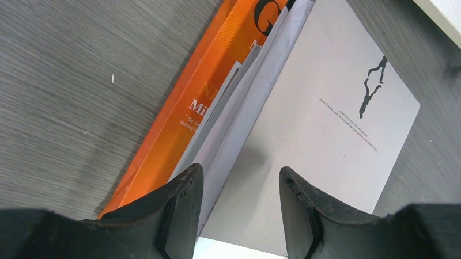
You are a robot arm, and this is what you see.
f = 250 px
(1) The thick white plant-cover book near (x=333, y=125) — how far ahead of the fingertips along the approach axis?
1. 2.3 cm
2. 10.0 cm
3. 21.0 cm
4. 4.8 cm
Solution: 4.
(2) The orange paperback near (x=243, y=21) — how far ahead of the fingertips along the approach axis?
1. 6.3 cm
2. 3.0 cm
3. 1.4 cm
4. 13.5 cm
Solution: 4.
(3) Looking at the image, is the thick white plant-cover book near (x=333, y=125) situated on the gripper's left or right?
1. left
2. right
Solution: 2.
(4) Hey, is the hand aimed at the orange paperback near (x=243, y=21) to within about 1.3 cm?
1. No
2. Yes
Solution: 1.
